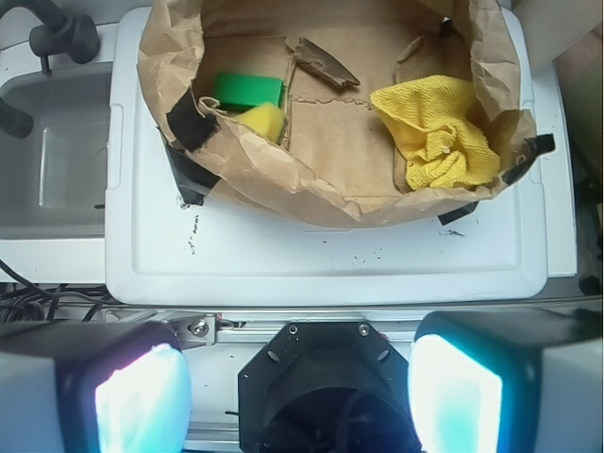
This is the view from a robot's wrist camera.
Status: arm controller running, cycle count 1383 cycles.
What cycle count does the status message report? 1383 cycles
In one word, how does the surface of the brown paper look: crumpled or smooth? Crumpled
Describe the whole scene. A crumpled brown paper container, held with black tape, sits on a white plastic surface and has a green block, a yellow piece, a brown fragment and a yellow cloth inside. A grey sink with a dark faucet is at the left. Two glowing gripper fingers and a black bracket are at the bottom of the view.
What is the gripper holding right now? The gripper is not holding anything.
Say the depth of the grey sink at pixel (52, 160). Use mm. A rough figure will do. 367 millimeters
the depth at the white lid at pixel (322, 259), in mm? A rough figure will do. 283 millimeters
